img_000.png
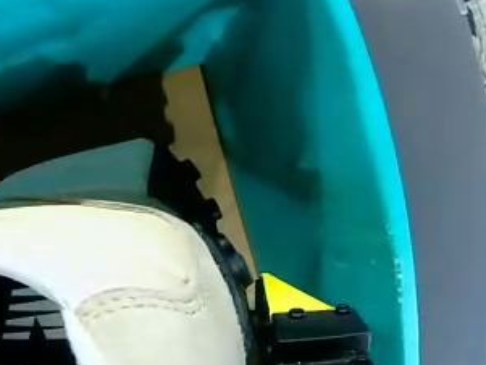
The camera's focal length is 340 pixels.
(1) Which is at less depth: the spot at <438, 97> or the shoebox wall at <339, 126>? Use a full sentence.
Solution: In this photo, of the spot at <438, 97> and the shoebox wall at <339, 126>, the one closer to the camera is the shoebox wall at <339, 126>.
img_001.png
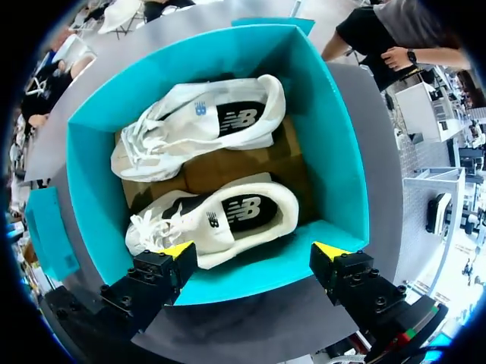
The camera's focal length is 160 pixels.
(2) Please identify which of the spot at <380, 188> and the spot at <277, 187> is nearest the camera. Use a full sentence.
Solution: Out of the spot at <380, 188> and the spot at <277, 187>, closest to the camera is the spot at <277, 187>.
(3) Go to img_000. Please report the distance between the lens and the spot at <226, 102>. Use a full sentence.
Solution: The distance between the camera and the spot at <226, 102> comes out to 180 mm.
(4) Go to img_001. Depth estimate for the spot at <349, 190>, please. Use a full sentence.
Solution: In camera coordinates, the spot at <349, 190> has a depth of 168 mm.
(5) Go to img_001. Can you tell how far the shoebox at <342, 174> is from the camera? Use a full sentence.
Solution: Measured from the camera, the shoebox at <342, 174> is 176 mm away.
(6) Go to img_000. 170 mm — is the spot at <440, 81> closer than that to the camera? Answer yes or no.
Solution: No
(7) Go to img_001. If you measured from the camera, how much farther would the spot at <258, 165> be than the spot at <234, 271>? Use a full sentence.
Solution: Measured from the camera, the spot at <258, 165> sits behind the spot at <234, 271> by 81 mm.
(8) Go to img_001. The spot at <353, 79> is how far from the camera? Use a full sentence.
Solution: The spot at <353, 79> sits 280 mm from the camera.
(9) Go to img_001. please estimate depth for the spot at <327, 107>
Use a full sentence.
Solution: Judging by eye, the spot at <327, 107> is 156 mm from the camera.
